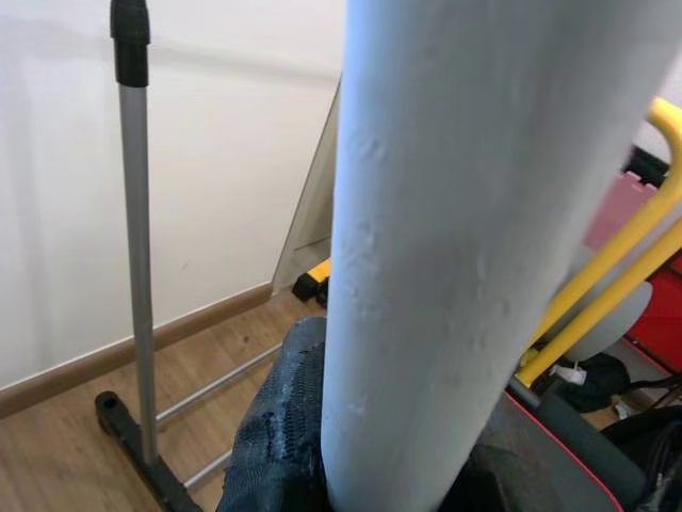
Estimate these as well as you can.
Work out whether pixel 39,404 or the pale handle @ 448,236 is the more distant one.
Pixel 39,404 is further away.
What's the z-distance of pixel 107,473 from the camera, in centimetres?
I'd say 75.9cm.
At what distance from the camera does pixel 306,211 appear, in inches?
About 43.3in.
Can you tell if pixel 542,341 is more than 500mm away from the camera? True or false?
True.
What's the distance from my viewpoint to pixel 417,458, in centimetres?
It's roughly 5.8cm from the lens.
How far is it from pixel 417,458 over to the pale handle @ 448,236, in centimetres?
About 3.2cm, straight-line.
